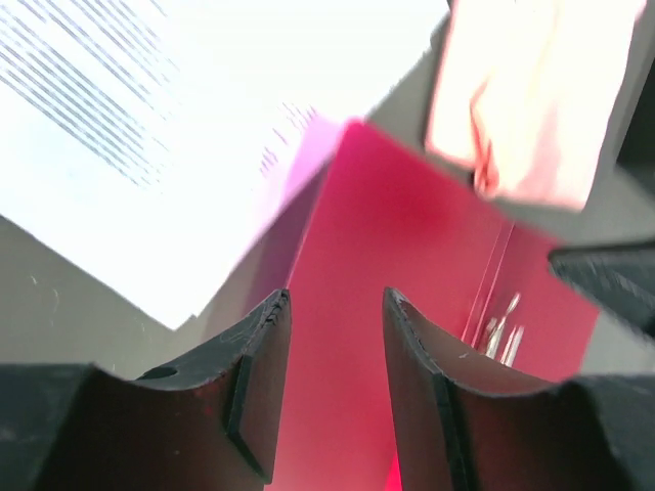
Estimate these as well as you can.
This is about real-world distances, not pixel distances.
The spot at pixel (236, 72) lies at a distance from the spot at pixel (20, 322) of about 18cm.
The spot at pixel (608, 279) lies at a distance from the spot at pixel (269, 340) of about 26cm.
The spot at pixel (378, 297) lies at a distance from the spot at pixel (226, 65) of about 20cm.
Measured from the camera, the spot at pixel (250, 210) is 26cm away.
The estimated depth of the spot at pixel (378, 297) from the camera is 32cm.
